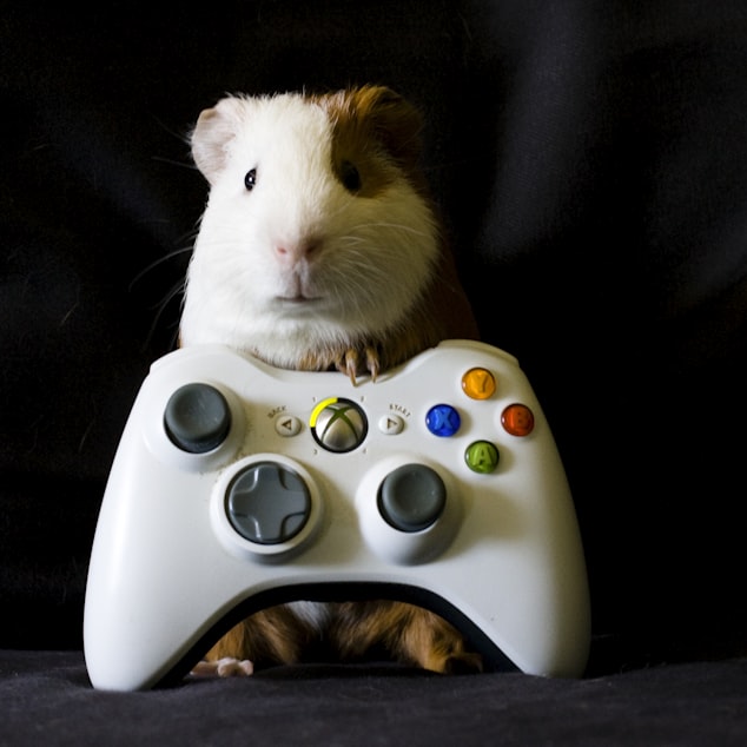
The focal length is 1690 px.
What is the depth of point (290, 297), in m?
0.54
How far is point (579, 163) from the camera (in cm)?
67.8
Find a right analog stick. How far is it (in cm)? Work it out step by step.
Position in the image: (411, 497)
Edge pixels: (385, 520), (440, 475)
Size in pixels = sqrt((440 - 385)^2 + (520 - 475)^2) = 71 px
Actual size: about 2.1 cm
Depth = focal length * actual size / size in pixels = 1690 * 2.1 / 71 = 50.0 cm
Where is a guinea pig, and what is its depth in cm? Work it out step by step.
Position in the image: (325, 303)
Edge pixels: (311, 96), (349, 656)
Size in pixels = sqrt((349 - 311)^2 + (656 - 96)^2) = 561 px
Actual size: about 18.7 cm
Depth = focal length * actual size / size in pixels = 1690 * 18.7 / 561 = 56.3 cm
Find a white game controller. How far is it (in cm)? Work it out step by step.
Position in the image: (336, 510)
Edge pixels: (99, 517), (569, 500)
Size in pixels = sqrt((569 - 99)^2 + (517 - 500)^2) = 470 px
Actual size: about 14.5 cm
Depth = focal length * actual size / size in pixels = 1690 * 14.5 / 470 = 52.1 cm
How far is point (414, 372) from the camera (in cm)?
54.3
